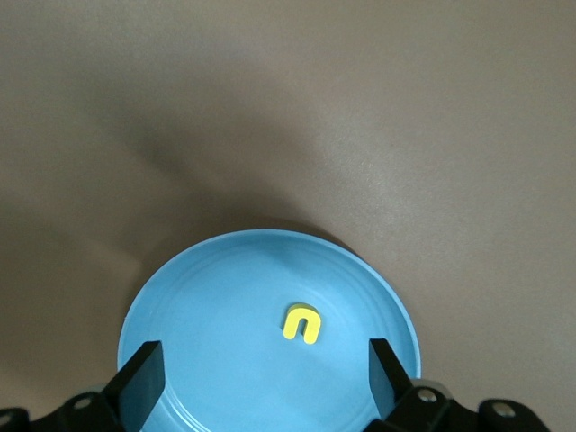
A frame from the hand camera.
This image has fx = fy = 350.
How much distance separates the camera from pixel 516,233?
The range from the camera to pixel 516,233 is 23.2cm.

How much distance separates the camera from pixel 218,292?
The range from the camera to pixel 218,292 is 23.4cm.

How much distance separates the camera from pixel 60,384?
The range from the camera to pixel 60,384 is 25.5cm.

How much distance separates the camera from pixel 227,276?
The range from the camera to pixel 227,276 is 23.1cm.

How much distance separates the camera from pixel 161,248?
The range from the camera to pixel 161,248 is 23.6cm.

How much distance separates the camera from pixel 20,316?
The range from the camera to pixel 20,316 is 24.6cm.

